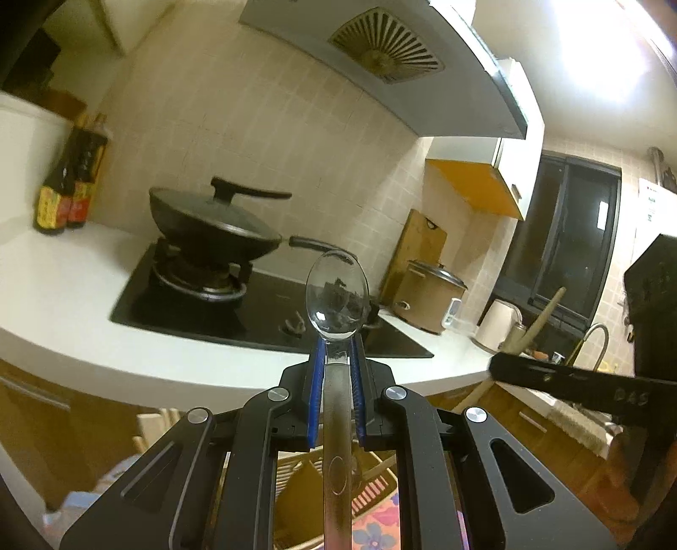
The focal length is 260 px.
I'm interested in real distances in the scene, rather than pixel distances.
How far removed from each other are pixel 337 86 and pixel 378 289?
870mm

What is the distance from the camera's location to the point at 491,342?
102.8 centimetres

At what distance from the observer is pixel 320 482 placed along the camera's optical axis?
176 millimetres

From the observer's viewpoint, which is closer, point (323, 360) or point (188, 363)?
point (323, 360)

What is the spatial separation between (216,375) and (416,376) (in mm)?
399

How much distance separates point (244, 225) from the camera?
43.4cm

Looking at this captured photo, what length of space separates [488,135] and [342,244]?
711 mm

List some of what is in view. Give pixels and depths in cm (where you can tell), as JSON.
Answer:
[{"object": "metal spoon", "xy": [337, 292], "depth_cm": 13.5}, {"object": "wooden stick", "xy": [544, 317]}, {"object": "slatted basket", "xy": [372, 487]}]

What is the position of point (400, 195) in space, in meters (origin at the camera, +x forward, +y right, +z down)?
(1.061, 0.268, -0.369)

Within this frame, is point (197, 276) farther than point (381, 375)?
Yes

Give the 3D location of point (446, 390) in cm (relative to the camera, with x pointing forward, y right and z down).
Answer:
(59.6, 28.4, 28.7)

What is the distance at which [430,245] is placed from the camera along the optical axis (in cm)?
123.4

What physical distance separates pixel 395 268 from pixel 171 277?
36.07 inches

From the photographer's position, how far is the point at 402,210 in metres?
1.097

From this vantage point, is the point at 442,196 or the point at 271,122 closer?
the point at 271,122

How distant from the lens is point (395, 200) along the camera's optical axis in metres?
1.056

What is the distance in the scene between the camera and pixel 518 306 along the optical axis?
132.1cm

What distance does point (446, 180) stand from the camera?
1177mm
